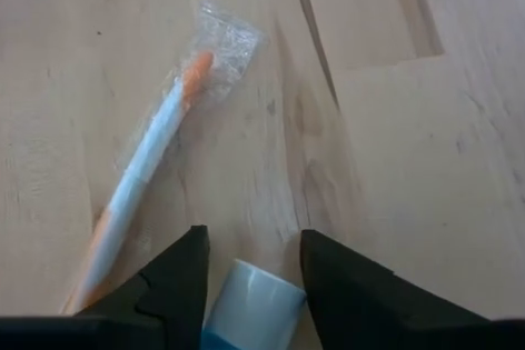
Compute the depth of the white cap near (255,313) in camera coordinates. 10 centimetres
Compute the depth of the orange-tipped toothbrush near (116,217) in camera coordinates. 11 centimetres
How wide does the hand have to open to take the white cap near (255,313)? 2 centimetres
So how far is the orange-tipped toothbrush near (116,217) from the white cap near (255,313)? 5 centimetres
